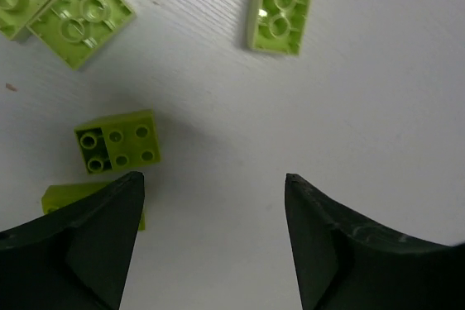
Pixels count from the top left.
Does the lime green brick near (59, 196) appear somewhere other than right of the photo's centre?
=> yes
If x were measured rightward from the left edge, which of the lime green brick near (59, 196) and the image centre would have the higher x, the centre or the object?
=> the centre
